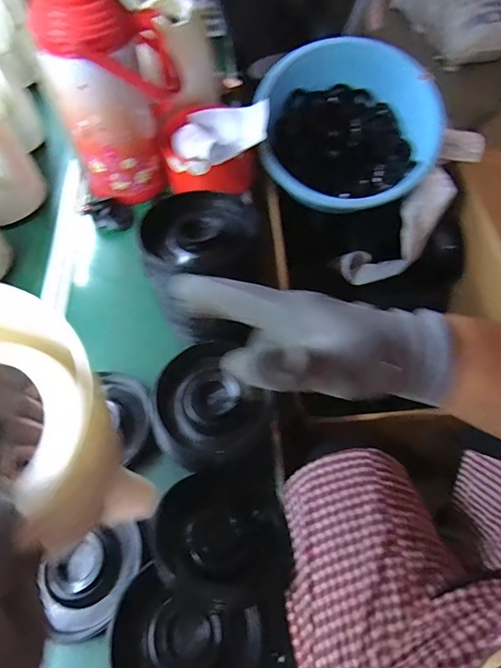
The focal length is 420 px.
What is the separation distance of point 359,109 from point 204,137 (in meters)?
0.420

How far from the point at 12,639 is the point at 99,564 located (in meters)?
0.366

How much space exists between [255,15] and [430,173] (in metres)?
0.792

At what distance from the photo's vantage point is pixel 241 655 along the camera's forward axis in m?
0.453

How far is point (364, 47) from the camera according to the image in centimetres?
87.5

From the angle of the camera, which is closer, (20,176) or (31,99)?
(20,176)

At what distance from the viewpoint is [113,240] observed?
32.57 inches

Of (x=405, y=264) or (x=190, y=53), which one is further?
(x=405, y=264)

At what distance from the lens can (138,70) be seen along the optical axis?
738 mm

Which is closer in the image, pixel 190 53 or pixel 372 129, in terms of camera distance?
pixel 190 53

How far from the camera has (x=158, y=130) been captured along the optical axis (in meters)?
0.809

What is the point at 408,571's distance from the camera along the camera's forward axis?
1.422 ft

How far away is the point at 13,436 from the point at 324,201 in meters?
0.742

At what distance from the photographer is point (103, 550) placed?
1.664ft

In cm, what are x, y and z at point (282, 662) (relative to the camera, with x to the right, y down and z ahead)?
(3.5, 35.8, 46.4)

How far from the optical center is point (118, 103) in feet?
2.339

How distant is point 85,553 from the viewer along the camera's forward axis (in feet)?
1.626

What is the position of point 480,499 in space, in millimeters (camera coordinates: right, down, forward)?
(301, 217, 556)

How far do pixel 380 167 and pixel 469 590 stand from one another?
0.809m

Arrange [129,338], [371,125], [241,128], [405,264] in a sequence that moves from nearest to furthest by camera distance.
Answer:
[129,338] < [241,128] < [405,264] < [371,125]

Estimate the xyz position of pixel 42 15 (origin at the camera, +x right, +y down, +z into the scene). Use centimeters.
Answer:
(-30.2, -46.1, 61.6)

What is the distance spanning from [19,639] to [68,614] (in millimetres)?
377

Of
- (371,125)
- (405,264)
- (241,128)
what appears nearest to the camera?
(241,128)
